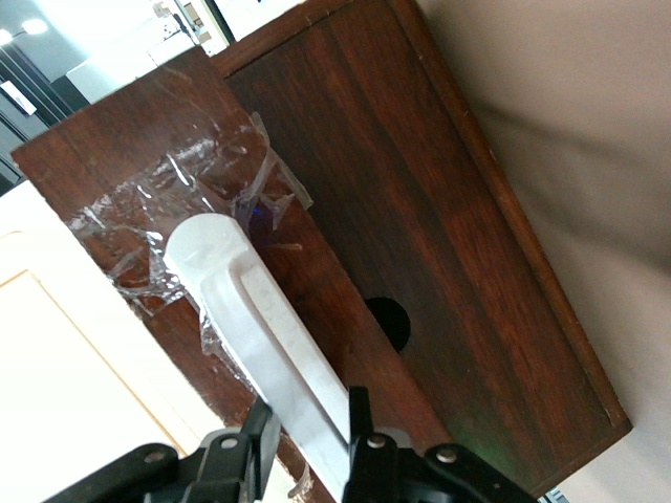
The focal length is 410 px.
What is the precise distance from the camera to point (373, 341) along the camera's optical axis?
180mm

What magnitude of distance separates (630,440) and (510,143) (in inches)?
10.19

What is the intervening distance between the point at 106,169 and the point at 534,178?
0.699ft

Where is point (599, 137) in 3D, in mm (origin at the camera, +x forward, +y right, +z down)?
(169, 109, -50)

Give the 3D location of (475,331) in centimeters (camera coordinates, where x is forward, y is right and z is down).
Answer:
(26.7, 9.0, 4.9)

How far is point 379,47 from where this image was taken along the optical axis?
22.7 centimetres

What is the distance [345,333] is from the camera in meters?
0.177

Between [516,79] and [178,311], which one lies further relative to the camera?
[516,79]

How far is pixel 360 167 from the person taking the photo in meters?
0.236

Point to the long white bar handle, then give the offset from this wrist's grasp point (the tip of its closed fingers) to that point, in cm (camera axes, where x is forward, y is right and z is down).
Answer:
(257, 320), offset (-2.9, -1.5, -3.1)

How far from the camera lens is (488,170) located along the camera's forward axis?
0.830ft

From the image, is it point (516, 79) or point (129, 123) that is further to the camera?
point (516, 79)

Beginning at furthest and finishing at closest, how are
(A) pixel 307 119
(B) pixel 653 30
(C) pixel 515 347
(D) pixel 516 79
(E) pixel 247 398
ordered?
(C) pixel 515 347 > (A) pixel 307 119 > (D) pixel 516 79 > (E) pixel 247 398 > (B) pixel 653 30

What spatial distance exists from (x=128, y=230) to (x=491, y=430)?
258mm

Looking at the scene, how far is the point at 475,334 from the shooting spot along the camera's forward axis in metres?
0.268

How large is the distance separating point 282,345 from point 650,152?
154 mm

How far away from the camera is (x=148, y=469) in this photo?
9.9 cm

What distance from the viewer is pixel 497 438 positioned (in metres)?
0.280
